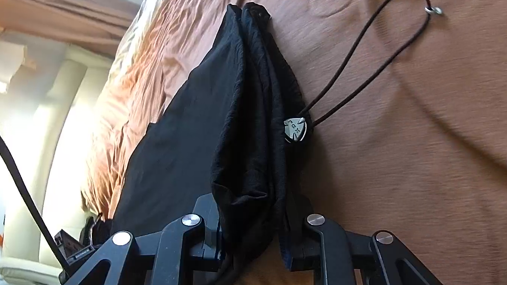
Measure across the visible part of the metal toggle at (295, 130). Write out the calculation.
Actual size ≈ 1.4 cm
Edges: (294, 117), (297, 141)
Size in the image = √((297 − 294)² + (141 − 117)²) = 24 px
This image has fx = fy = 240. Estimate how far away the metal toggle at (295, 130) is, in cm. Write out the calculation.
Distance = focal length × actual size ÷ size in the image = 240 × 1.4 ÷ 24 = 14.0 cm
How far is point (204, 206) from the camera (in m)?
0.09
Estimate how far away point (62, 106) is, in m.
1.31
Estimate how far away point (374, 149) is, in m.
0.11
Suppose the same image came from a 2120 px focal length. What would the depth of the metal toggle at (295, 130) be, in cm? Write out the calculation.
Distance = focal length × actual size ÷ size in the image = 2120 × 1.4 ÷ 24 = 123.7 cm
